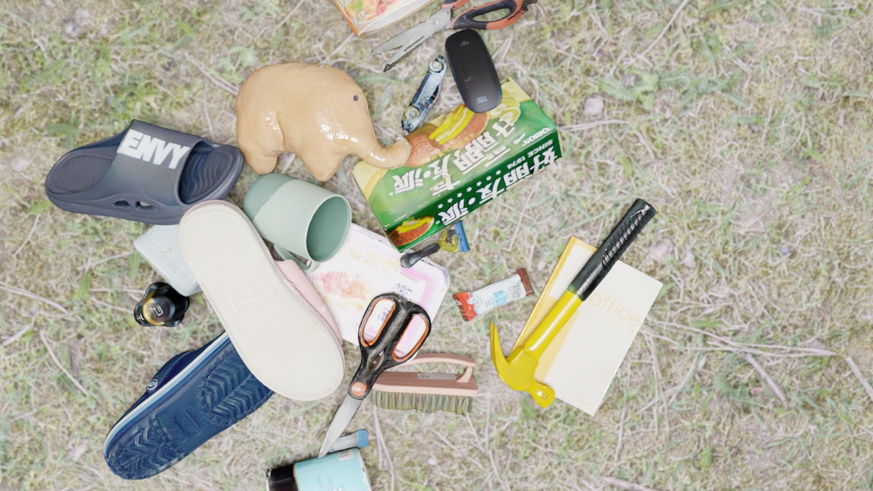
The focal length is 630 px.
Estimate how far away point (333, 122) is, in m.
0.711
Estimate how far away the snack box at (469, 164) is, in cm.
77.3
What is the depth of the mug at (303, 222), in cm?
74.3
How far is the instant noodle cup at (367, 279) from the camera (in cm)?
80.5
